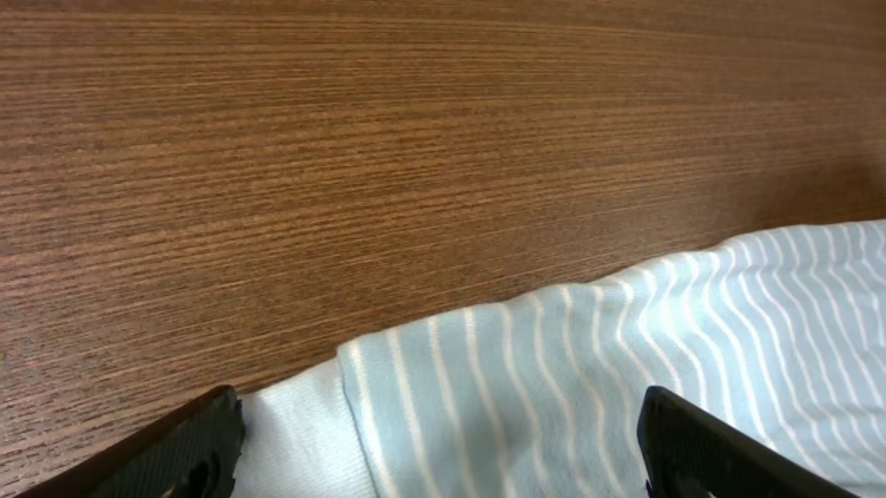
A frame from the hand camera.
Only counting the approach direction, the garment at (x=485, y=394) is forward of the fingertip plane by 0.02 metres.
